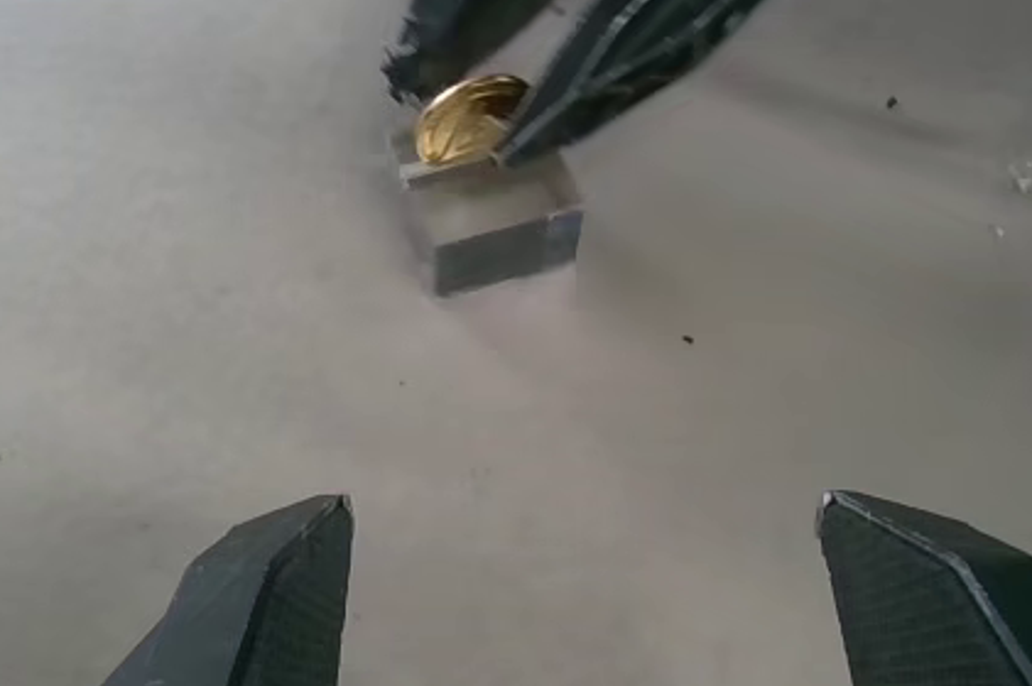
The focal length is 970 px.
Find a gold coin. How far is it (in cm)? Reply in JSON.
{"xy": [462, 126], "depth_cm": 17.6}
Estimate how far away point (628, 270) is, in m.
0.168
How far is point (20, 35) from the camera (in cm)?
18.7
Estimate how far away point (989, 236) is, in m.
0.176
